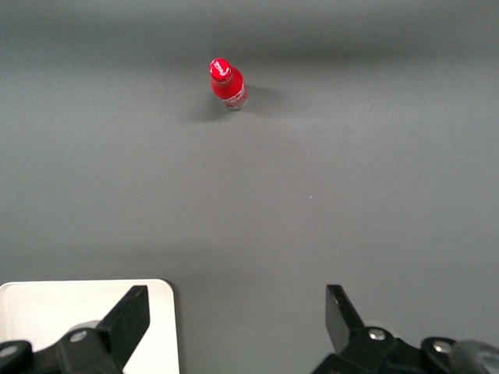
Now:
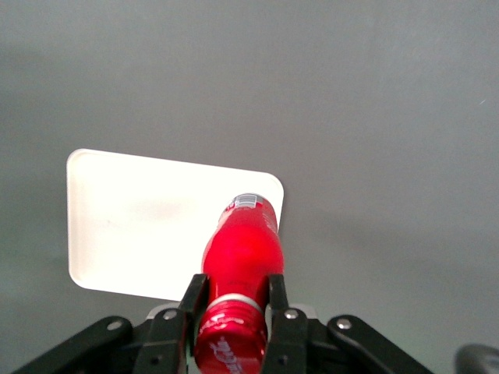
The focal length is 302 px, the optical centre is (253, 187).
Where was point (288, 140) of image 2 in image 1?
[169, 250]
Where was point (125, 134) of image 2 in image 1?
[40, 265]
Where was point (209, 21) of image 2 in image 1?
[91, 172]
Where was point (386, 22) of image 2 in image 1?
[221, 152]
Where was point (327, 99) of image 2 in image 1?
[192, 214]
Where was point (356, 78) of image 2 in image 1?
[210, 195]
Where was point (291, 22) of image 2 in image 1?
[152, 164]
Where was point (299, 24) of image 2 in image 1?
[157, 164]
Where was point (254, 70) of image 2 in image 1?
[131, 202]
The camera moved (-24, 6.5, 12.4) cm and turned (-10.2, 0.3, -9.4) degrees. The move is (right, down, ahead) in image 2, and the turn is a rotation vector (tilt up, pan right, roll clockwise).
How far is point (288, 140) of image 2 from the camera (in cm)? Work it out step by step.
In image 1: (169, 250)
Lens distortion: small
Corrected for the turn = (169, 250) rotated by (10.2, -0.3, 9.4) degrees = (164, 181)
Parallax in x = 164 - 288 = -124 px
Pixels from centre = 164 - 253 = -89 px
Depth = (focal length × move right - pixels from centre × move ahead) / parallax = (302 × (-24) - (-89) × 12.4) / (-124) = (-7248 - (-1103.6)) / (-124) = -6144.4 / (-124) = 49.6 cm
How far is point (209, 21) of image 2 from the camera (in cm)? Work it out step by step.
In image 1: (91, 172)
Lens distortion: small
Corrected for the turn = (91, 172) rotated by (10.2, -0.3, 9.4) degrees = (93, 89)
Parallax in x = 93 - 209 = -116 px
Pixels from centre = 93 - 253 = -160 px
Depth = (focal length × move right - pixels from centre × move ahead) / parallax = (302 × (-24) - (-160) × 12.4) / (-116) = (-7248 - (-1984)) / (-116) = -5264 / (-116) = 45.4 cm
